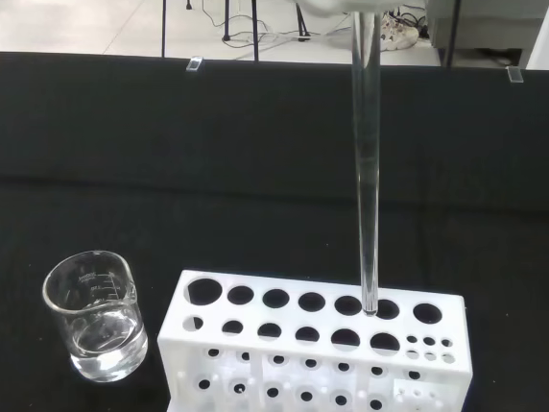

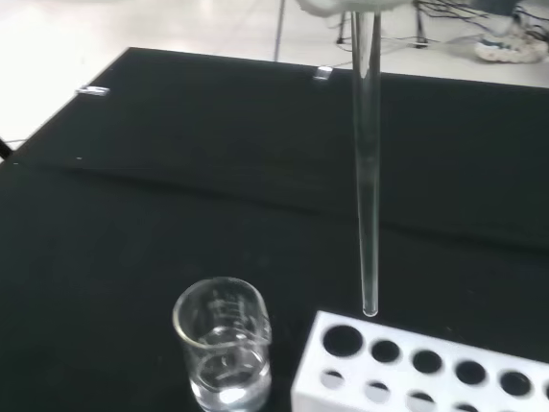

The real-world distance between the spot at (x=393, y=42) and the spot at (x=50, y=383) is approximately two hundred forty-four centimetres.
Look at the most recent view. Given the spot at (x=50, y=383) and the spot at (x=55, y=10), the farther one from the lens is the spot at (x=55, y=10).
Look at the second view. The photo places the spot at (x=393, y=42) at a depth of two hundred sixty-six centimetres.
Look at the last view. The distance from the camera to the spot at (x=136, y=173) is seventy-three centimetres.
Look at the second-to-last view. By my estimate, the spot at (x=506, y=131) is seventy-eight centimetres from the camera.
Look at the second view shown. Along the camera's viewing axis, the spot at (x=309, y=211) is sixty-six centimetres out.
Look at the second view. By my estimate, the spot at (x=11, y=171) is seventy-four centimetres from the camera.
